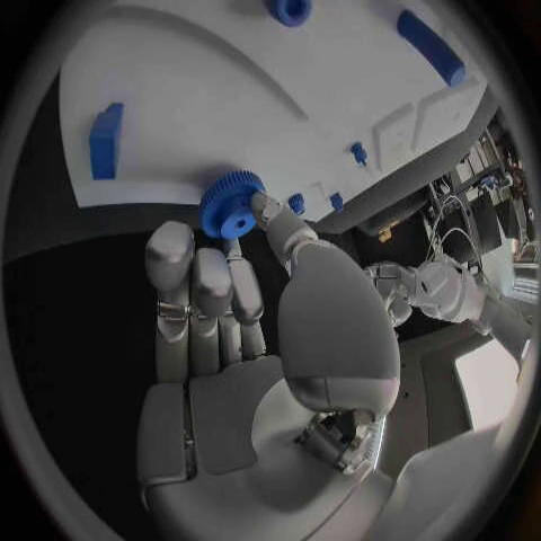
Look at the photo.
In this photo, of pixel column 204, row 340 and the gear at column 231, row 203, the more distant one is the gear at column 231, row 203.
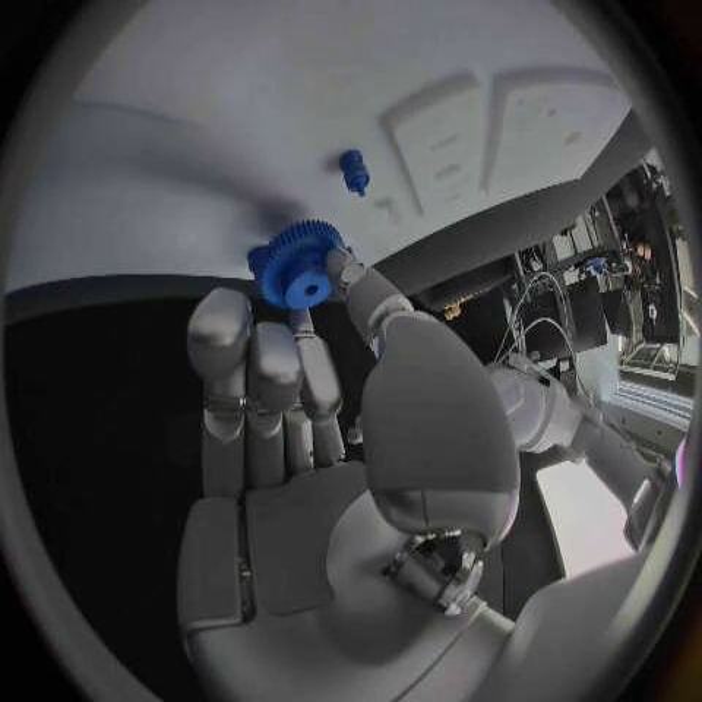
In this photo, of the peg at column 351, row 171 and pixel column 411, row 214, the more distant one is pixel column 411, row 214.
